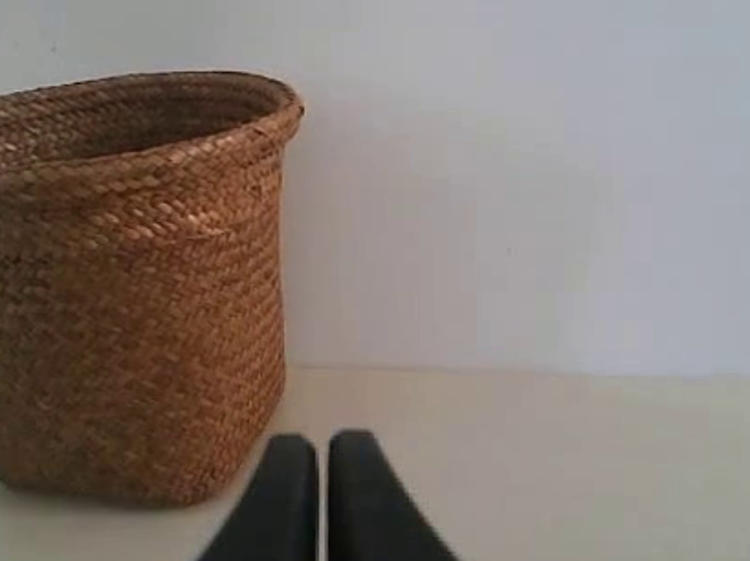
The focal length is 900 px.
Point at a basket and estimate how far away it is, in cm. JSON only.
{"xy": [112, 290], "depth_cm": 47.5}
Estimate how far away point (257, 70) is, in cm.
62.5
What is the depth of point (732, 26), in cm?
57.0
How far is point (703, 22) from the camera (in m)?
0.572
